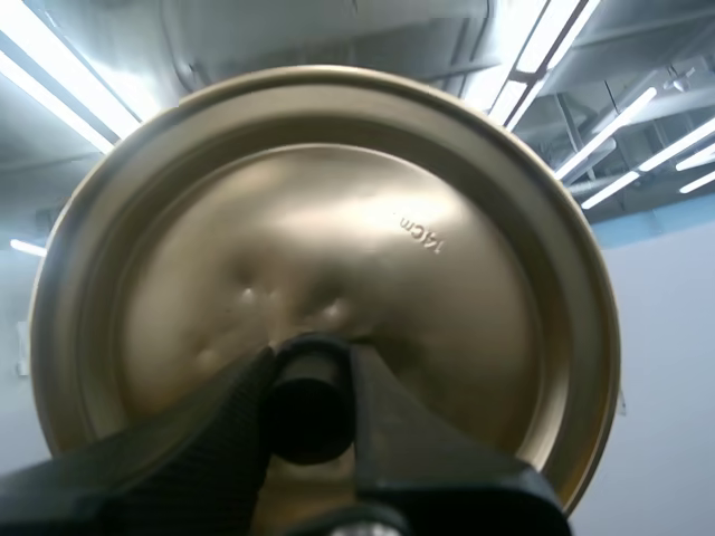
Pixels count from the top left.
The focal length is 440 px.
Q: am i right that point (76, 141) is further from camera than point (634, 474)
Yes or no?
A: yes
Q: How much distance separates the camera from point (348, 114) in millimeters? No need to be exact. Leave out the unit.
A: 133
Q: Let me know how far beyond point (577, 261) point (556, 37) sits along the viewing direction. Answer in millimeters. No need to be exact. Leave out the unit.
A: 1636
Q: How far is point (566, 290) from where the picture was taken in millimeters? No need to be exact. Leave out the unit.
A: 132
